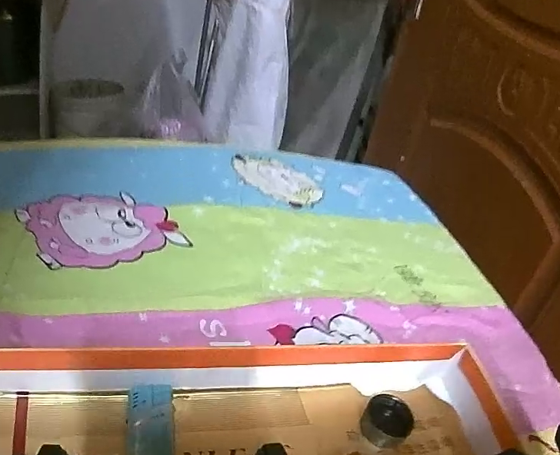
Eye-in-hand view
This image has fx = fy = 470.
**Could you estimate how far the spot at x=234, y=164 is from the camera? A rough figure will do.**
0.49m.

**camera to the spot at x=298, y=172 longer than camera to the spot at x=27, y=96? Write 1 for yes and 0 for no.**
0

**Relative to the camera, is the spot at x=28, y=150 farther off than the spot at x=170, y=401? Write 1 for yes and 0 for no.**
1

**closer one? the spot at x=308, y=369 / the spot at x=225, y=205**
The spot at x=308, y=369.

